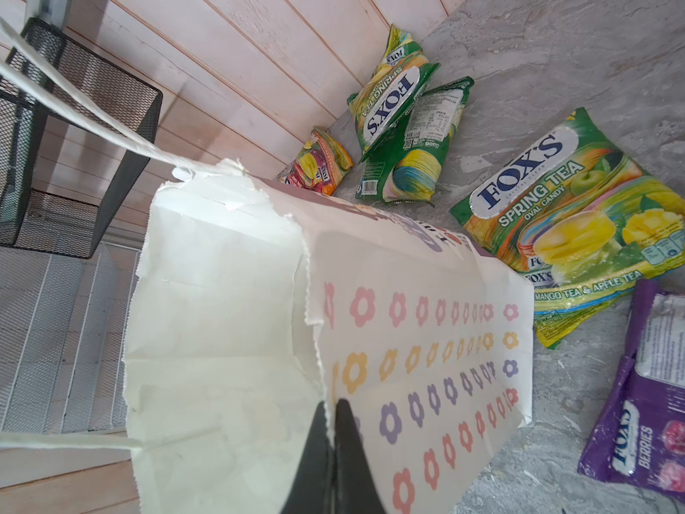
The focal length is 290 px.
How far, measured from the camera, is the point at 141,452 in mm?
156

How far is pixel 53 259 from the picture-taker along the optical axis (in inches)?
21.94

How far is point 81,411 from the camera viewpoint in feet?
1.73

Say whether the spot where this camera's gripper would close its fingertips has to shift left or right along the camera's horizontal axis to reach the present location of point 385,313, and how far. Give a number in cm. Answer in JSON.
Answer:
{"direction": "right", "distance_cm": 2.1}

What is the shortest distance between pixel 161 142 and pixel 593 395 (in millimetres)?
662

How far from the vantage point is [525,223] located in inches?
10.40

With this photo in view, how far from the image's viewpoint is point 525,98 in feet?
1.02

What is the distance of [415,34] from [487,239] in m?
0.32

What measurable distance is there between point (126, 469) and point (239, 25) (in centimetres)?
78.7

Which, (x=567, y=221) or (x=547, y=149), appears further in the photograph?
(x=547, y=149)

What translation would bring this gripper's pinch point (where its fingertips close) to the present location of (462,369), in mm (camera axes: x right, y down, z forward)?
(72, 10, 69)

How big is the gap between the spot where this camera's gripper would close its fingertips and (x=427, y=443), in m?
0.05

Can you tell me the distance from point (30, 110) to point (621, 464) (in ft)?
1.86

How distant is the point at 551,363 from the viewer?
0.26 m

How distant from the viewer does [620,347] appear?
23.4cm

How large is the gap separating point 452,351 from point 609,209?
0.18 m

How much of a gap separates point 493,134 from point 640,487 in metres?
0.30

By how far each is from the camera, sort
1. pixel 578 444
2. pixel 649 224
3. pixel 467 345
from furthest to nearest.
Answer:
pixel 578 444 > pixel 649 224 > pixel 467 345

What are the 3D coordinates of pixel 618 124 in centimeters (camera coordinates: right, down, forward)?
(24.1, -10.8, 25.9)

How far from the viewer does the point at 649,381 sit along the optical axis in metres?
0.20

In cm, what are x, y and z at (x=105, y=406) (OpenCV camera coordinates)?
(-47.3, 27.9, 55.5)

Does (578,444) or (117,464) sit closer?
(578,444)

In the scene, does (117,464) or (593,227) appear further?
(117,464)

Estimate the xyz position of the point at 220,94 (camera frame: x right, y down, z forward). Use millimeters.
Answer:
(-196, -243, 446)

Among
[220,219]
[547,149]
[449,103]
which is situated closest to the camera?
[220,219]

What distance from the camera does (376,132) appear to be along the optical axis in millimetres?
381

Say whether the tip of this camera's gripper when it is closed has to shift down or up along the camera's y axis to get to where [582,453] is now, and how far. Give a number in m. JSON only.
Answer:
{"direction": "down", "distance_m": 0.082}
